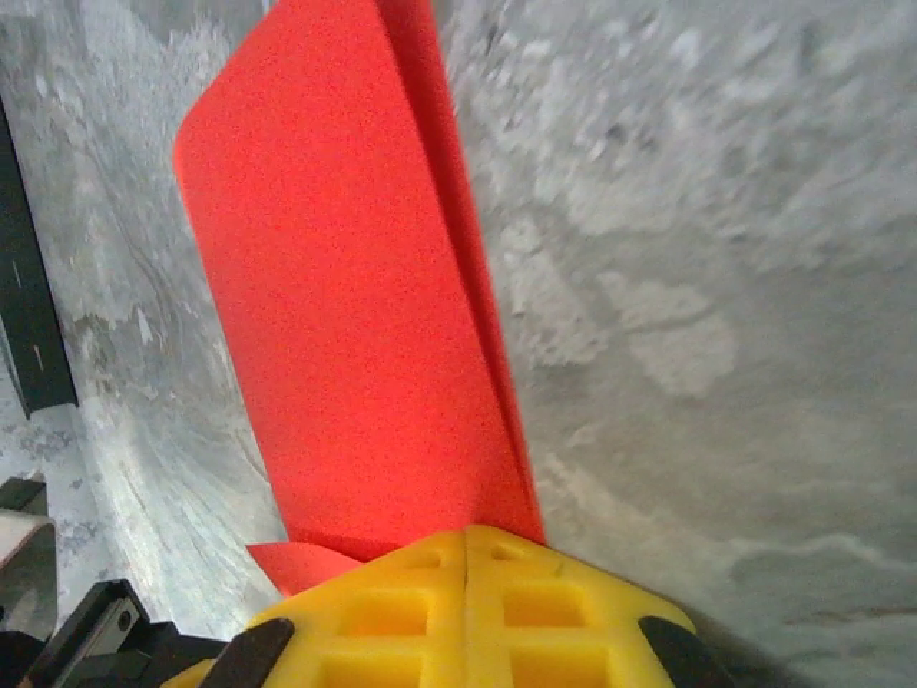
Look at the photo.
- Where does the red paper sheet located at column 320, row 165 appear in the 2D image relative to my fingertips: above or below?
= above
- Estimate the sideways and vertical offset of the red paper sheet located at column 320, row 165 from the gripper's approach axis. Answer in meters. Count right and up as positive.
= [-0.027, 0.058]
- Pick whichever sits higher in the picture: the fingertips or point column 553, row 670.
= the fingertips
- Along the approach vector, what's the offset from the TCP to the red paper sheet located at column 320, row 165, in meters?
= 0.038
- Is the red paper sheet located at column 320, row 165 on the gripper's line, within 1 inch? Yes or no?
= no
